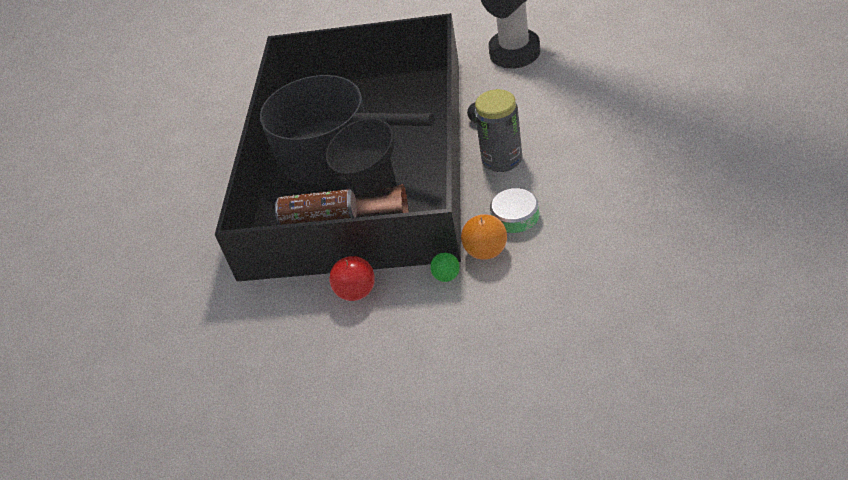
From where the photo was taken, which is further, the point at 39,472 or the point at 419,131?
the point at 419,131

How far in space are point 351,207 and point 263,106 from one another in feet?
1.149

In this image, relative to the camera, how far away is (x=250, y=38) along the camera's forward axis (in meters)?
2.086

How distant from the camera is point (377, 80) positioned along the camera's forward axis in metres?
1.874

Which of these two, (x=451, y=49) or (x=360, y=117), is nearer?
(x=360, y=117)

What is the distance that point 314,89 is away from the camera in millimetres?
1737

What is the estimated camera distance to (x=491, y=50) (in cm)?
183.4

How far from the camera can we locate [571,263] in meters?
1.425

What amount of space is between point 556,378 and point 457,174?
0.459 meters

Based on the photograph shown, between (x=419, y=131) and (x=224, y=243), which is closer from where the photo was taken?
(x=224, y=243)

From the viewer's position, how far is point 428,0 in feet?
6.825

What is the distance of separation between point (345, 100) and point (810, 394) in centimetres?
101.6

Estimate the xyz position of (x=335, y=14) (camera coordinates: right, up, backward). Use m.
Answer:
(-0.217, 0.554, -2.103)

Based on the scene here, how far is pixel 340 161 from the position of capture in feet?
5.087

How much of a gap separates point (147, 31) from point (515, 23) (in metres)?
0.991

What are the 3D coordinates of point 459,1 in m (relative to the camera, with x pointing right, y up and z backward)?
(0.085, 0.572, -2.055)

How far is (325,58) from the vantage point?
1.876m
